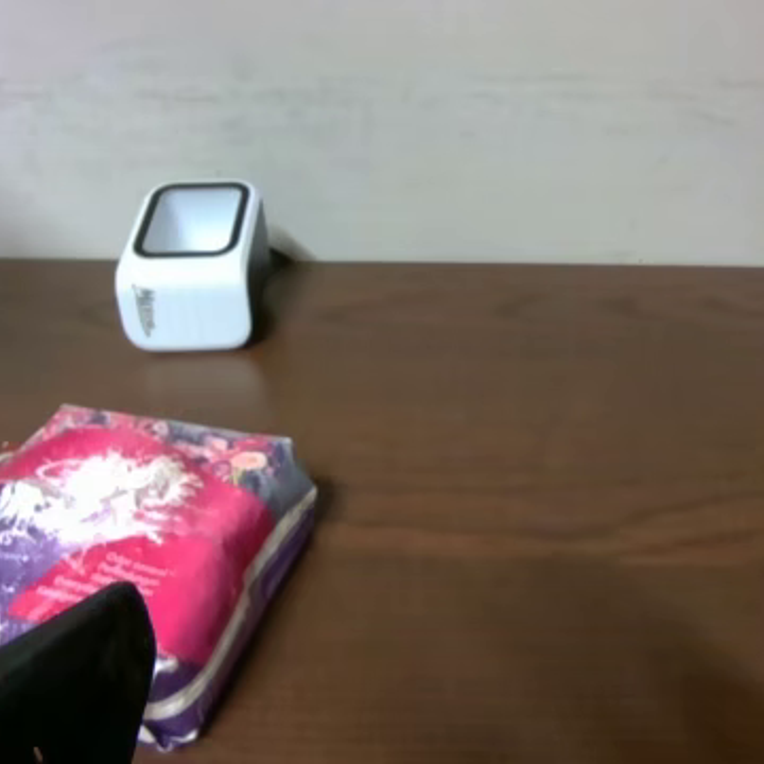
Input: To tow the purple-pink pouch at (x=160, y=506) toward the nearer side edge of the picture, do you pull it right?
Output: no
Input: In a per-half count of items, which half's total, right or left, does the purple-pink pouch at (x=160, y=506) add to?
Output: left
